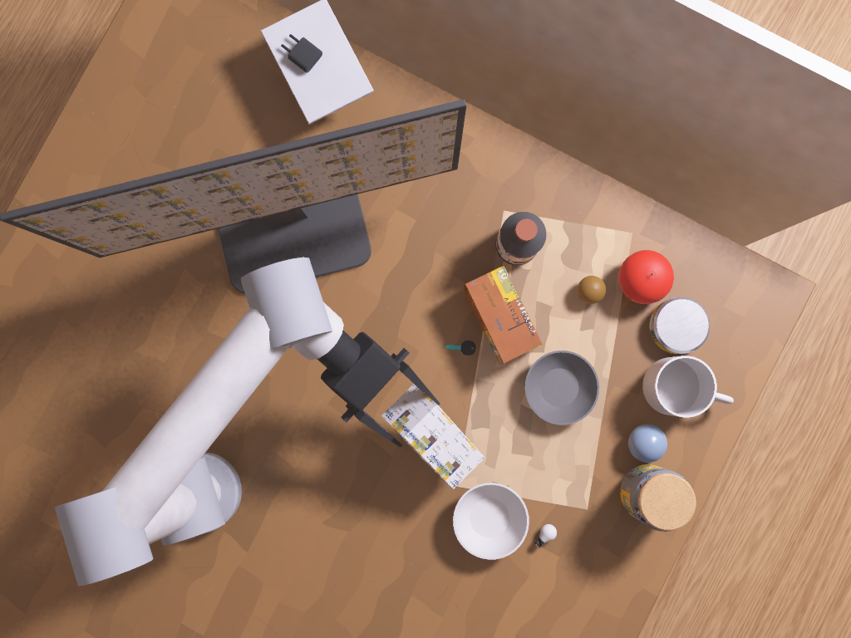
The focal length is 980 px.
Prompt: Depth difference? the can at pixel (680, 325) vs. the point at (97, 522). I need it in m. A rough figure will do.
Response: 0.3 m

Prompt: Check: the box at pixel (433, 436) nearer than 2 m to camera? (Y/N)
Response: Y

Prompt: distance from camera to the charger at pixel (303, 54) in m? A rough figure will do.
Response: 1.4 m

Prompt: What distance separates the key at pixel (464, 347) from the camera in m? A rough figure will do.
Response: 1.5 m

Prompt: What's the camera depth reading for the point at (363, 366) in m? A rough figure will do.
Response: 1.3 m

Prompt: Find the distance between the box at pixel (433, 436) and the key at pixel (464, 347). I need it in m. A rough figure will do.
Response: 0.2 m

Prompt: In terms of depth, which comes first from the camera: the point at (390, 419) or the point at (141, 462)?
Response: the point at (141, 462)

